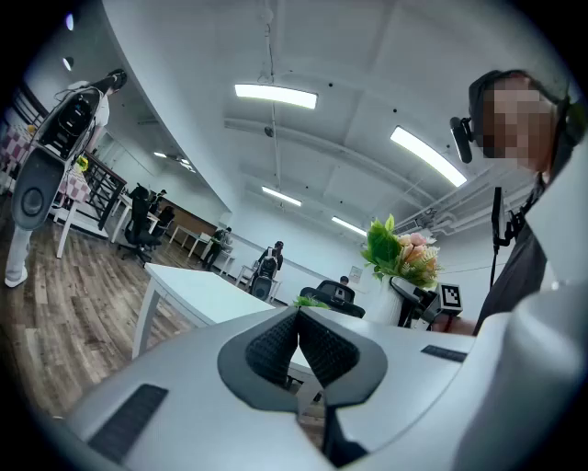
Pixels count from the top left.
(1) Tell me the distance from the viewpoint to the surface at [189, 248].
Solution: 4.499 meters or so.
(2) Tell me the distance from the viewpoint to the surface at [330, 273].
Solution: 4.695 meters or so.
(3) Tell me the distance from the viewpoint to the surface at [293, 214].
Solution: 5.204 meters or so.
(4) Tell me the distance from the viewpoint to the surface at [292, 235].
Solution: 4.997 meters or so.
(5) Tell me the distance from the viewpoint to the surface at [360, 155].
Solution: 2.324 meters or so.
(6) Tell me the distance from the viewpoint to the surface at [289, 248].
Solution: 4.875 meters or so.
